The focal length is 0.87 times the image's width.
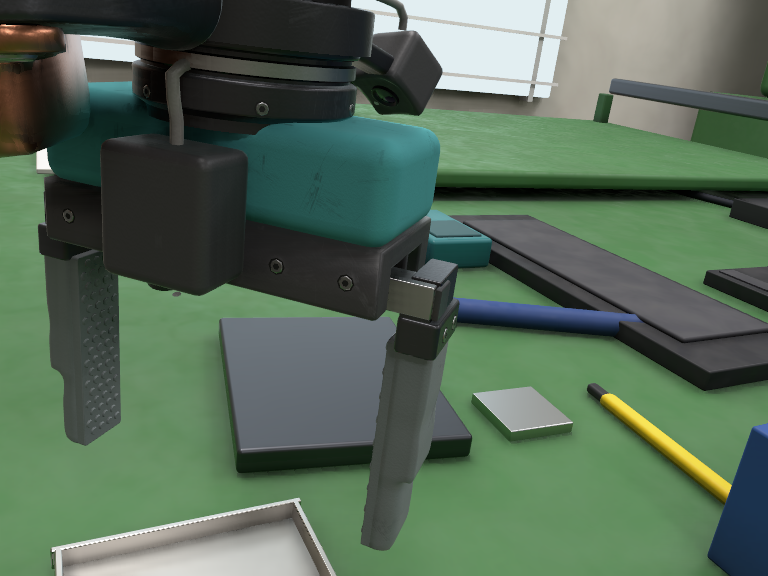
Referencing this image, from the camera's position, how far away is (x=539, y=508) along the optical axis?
37.3cm

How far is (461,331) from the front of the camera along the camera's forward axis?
0.591 m

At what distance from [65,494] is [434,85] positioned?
0.268 metres

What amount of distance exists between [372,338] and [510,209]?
2.005 ft

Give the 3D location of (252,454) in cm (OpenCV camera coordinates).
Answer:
(-7.2, 9.1, 36.7)

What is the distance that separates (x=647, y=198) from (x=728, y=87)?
2.475 meters

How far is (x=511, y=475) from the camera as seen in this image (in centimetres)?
39.9

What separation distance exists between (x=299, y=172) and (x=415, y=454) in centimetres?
9.1

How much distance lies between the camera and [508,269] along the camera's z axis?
0.753 metres

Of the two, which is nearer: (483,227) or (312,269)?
(312,269)

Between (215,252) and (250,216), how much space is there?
0.018 metres

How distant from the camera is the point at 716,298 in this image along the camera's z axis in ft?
2.497

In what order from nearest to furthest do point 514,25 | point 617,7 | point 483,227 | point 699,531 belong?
point 699,531 → point 483,227 → point 514,25 → point 617,7

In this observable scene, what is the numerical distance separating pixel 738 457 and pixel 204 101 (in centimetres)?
42.5

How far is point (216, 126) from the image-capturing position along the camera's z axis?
0.174 metres

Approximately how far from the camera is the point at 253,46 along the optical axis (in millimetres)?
165

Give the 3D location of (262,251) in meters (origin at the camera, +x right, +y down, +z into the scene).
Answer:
(-0.034, -0.010, 0.186)

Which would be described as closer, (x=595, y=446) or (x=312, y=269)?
(x=312, y=269)

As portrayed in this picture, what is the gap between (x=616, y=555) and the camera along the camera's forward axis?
0.344 meters

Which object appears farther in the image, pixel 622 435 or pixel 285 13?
pixel 622 435

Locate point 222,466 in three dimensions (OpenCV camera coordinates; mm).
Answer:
(-90, 99, 376)

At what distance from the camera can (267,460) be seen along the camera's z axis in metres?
0.371

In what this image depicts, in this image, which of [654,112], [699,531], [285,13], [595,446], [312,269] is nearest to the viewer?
[285,13]
